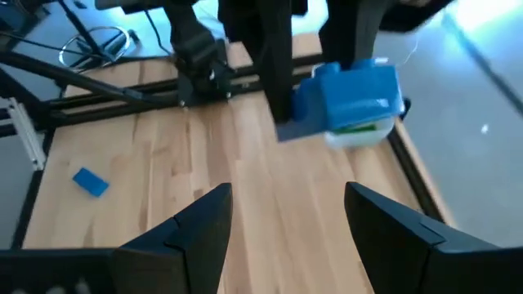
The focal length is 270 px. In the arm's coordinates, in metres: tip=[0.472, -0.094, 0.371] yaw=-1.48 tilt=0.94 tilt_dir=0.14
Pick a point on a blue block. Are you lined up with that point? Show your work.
Blue block: pixel (353, 96)
Spot straight below the gripper: (289, 286)
Gap right in the picture ≈ 0.026 m
Gap up in the picture ≈ 0.031 m
Picture right, in the arm's axes = (cos(yaw), sin(yaw)) = (cos(-1.48), sin(-1.48)) = (0.091, -0.996)
Picture up, in the arm's axes = (-sin(yaw), cos(yaw)) = (0.996, 0.091)
Move = gap right × picture right + gap up × picture up = 0.026 × (0.091, -0.996) + 0.031 × (0.996, 0.091) = (0.033, -0.023) m
Goal = tip + move = (0.472, -0.094) + (0.033, -0.023) = (0.505, -0.117) m
Distance to move = √(0.033² + (-0.023)²) = 0.040 m
Lined up (within 0.02 m)? 0.040 ≥ 0.02, so no
